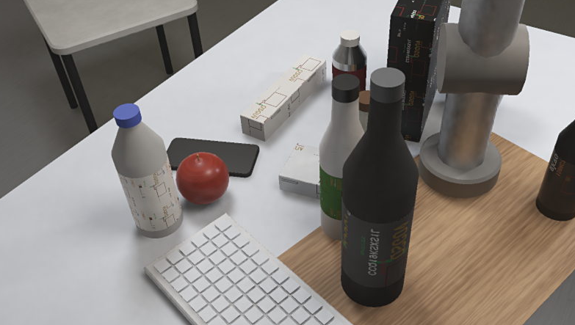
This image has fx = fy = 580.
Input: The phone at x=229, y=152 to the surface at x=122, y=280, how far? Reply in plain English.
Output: I'd say 25.4cm.
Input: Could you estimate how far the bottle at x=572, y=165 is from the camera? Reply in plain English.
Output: Maybe 70.1cm.
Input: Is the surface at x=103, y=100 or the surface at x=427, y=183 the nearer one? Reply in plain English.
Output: The surface at x=427, y=183 is nearer the lens.
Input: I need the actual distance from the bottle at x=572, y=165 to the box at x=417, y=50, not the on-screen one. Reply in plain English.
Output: approx 24.4cm
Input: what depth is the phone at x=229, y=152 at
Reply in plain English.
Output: Roughly 88.9cm.
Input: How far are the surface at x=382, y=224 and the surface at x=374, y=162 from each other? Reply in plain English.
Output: They're about 7.3cm apart.
